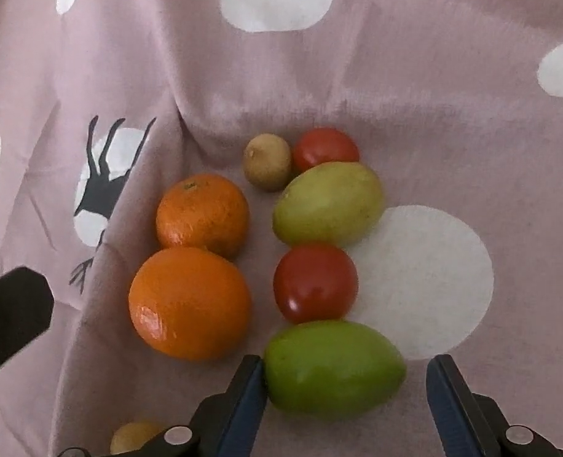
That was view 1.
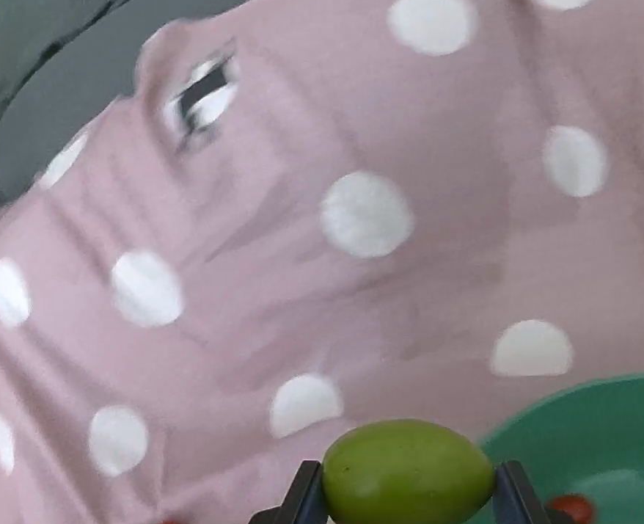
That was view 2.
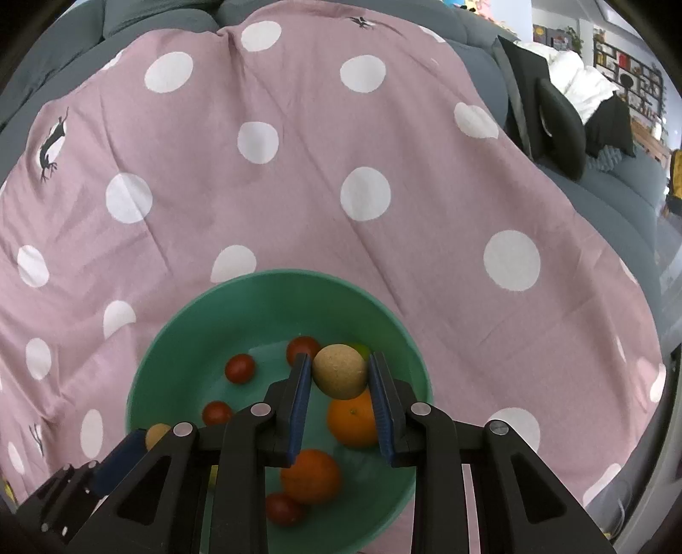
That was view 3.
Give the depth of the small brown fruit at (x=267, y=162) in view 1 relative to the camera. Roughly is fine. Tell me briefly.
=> 170 mm or so.
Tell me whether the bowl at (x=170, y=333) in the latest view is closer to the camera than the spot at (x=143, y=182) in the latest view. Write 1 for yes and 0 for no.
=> 1
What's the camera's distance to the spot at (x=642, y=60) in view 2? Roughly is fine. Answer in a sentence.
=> The camera is 299 mm from the spot at (x=642, y=60) in view 2.
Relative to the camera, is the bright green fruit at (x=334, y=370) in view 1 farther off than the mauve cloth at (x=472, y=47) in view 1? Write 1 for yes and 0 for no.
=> 0
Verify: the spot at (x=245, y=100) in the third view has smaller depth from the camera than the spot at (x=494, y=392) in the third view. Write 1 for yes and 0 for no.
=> 0
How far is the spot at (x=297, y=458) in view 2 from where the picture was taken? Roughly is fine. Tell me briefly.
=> Maybe 321 mm.
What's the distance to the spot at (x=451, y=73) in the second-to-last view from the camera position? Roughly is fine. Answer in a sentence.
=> The camera is 325 mm from the spot at (x=451, y=73) in the second-to-last view.
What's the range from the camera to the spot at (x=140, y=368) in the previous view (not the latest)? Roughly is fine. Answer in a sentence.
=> The spot at (x=140, y=368) in the previous view (not the latest) sits about 391 mm away.
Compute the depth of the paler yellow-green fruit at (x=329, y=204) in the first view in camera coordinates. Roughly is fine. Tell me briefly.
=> Close to 136 mm.
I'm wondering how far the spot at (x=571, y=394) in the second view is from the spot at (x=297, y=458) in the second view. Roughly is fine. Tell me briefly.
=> Around 211 mm.
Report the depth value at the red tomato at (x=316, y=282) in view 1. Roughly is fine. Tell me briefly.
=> 124 mm from the camera.
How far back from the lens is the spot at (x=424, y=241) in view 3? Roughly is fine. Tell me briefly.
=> 276 mm, roughly.
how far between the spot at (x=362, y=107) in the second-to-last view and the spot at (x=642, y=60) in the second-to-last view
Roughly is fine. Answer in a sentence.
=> It's about 250 mm.
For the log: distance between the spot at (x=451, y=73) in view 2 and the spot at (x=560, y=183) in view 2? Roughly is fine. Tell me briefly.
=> Best guess: 133 mm.
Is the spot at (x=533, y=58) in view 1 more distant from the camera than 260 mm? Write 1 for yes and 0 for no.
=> 0
